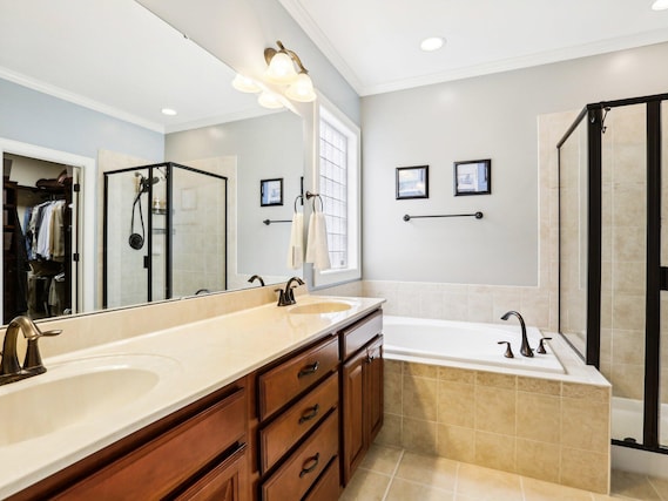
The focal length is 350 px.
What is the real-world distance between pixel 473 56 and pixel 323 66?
116cm

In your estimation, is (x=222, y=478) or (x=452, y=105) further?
(x=452, y=105)

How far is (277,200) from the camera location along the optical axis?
2.00 metres

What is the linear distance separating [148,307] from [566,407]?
1.97m

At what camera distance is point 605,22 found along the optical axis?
232cm

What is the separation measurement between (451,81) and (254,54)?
1845 mm

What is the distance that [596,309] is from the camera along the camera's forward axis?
6.92 ft

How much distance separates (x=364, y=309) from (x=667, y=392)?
205 centimetres

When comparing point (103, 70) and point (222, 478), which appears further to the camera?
point (103, 70)

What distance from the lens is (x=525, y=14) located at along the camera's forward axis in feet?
7.25

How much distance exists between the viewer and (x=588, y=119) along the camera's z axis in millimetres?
2058

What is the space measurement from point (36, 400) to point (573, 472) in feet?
7.28

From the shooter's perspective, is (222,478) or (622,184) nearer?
(222,478)

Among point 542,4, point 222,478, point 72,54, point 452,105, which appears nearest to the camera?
point 222,478

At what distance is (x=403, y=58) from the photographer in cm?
268

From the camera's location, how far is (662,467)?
6.10 ft

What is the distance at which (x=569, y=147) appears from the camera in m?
2.42

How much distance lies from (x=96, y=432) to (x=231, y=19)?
1.74 m

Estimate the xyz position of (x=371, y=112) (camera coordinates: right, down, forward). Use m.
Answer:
(0.33, -1.26, 3.17)

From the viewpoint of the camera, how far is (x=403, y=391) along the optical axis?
2.08m

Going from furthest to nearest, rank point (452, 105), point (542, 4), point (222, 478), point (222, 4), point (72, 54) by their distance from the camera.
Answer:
1. point (452, 105)
2. point (542, 4)
3. point (222, 4)
4. point (72, 54)
5. point (222, 478)

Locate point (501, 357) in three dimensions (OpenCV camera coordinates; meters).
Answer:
(1.01, 0.64, 2.15)

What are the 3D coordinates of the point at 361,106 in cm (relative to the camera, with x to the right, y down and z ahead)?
(24, -133, 321)
